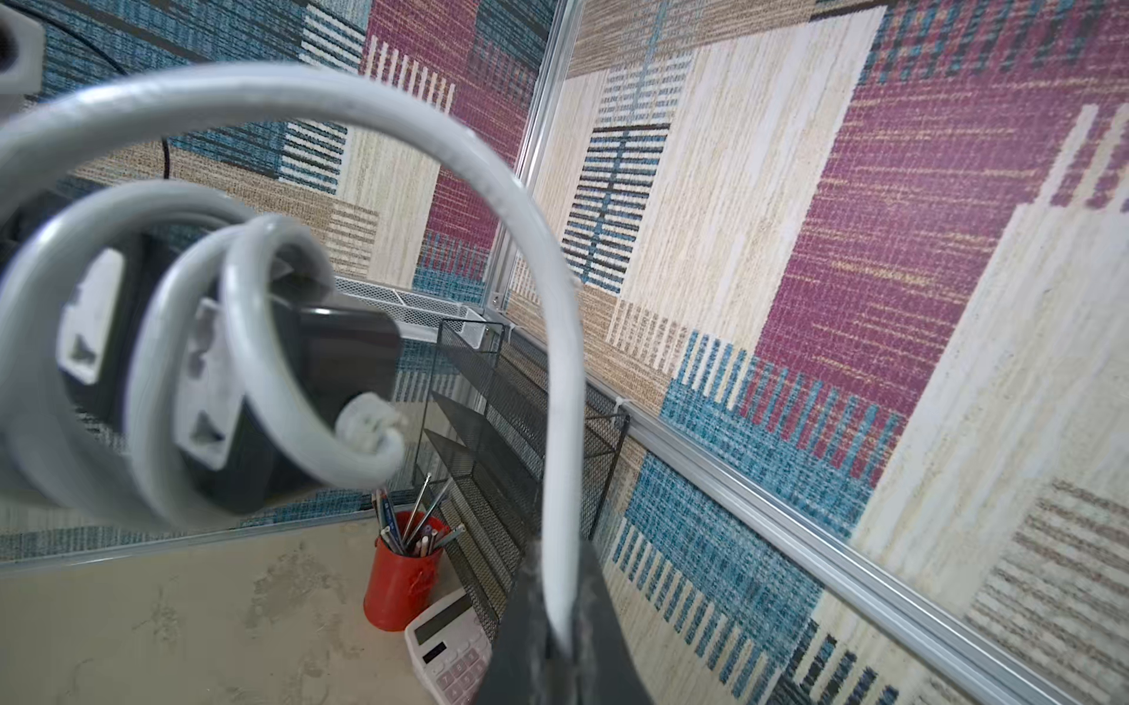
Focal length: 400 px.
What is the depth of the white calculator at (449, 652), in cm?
49.7
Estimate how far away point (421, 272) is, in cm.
71.3
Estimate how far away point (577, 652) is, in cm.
6.8
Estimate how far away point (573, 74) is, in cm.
67.5
